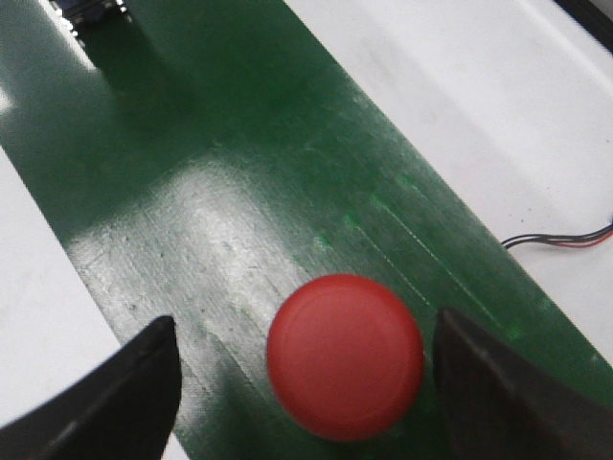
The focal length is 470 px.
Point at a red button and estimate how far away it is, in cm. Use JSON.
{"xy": [346, 350], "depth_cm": 11.9}
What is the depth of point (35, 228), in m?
0.278
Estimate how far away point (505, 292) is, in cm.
19.0
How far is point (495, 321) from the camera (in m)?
0.187
